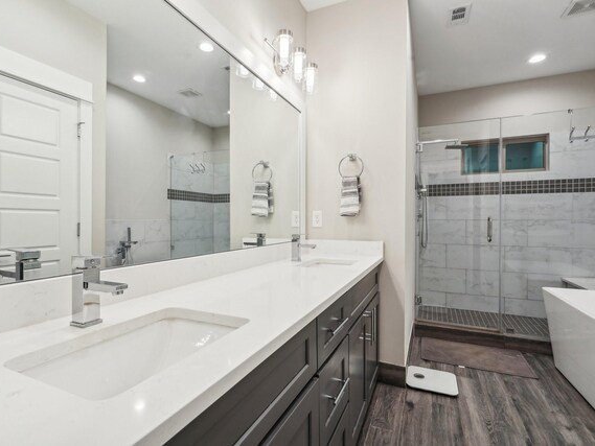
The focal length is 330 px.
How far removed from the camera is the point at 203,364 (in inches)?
22.3

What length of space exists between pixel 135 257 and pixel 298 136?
1608 mm

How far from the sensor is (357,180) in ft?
7.46

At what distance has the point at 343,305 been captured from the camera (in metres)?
1.32

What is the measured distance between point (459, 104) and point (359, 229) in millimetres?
2569

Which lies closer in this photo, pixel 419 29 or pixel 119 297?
pixel 119 297

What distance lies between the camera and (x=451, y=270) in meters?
3.63

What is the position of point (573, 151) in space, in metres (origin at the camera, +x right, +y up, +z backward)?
(2.62, 0.68, -3.24)

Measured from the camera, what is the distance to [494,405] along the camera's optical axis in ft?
6.64

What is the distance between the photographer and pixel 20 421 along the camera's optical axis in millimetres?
397

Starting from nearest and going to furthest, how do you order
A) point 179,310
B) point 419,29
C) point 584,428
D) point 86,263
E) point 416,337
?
point 86,263
point 179,310
point 584,428
point 419,29
point 416,337

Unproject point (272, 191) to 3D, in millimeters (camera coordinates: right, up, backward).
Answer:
(-157, 193, -2031)

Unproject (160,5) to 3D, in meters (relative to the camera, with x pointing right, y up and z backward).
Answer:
(-0.49, 0.78, -1.17)

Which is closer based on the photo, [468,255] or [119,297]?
[119,297]

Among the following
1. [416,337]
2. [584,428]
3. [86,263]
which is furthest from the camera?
[416,337]

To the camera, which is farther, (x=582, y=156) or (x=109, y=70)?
(x=582, y=156)

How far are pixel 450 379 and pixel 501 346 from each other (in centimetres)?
102

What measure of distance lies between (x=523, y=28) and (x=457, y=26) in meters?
0.54

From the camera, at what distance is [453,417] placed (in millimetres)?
1893

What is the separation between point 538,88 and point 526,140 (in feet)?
2.25

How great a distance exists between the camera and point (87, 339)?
708 mm

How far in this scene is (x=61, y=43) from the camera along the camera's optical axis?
0.83 metres

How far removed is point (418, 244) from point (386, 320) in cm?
150
